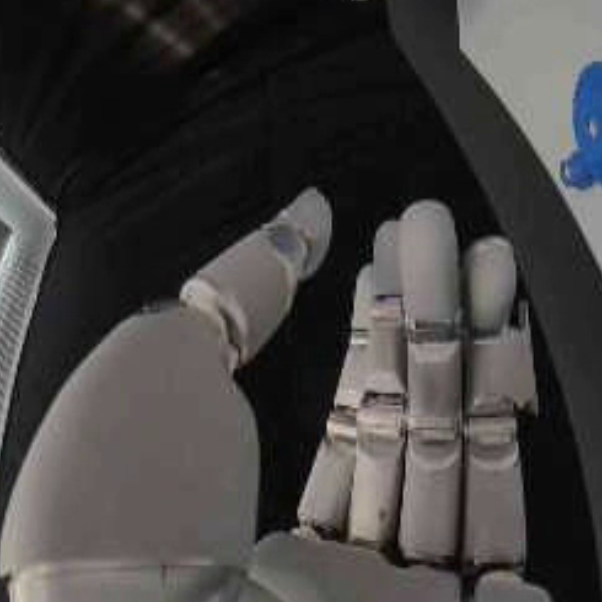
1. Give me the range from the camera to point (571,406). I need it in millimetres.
Somewhere near 262 millimetres.
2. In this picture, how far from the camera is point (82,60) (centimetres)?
Roughly 100.0 centimetres.
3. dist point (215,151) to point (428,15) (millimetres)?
Straight line: 893 millimetres.
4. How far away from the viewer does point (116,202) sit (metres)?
Depth: 1.278 metres.
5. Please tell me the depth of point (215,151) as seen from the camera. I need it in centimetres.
The depth is 114.8 centimetres.
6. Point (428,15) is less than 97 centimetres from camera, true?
yes
